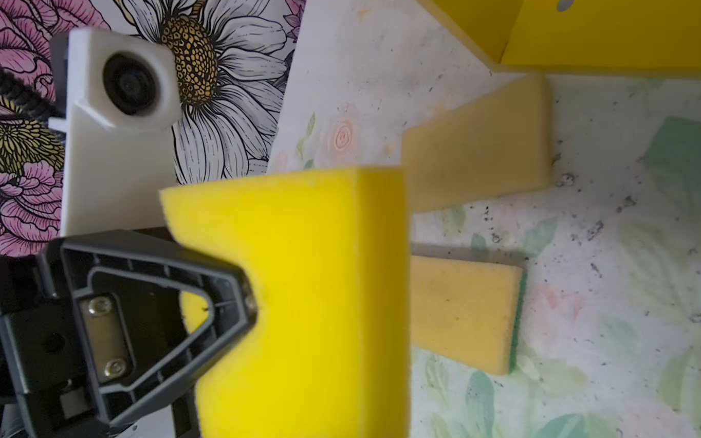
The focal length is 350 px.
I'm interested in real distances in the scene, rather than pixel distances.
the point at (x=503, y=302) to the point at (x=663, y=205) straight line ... 0.096 metres
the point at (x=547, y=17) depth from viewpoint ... 0.253 metres
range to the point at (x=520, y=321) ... 0.237 metres
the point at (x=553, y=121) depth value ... 0.248 metres
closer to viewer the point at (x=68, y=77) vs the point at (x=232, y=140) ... the point at (x=68, y=77)
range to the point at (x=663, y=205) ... 0.194 metres
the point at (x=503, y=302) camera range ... 0.228 metres
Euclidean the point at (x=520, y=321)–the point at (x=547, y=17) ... 0.192 metres
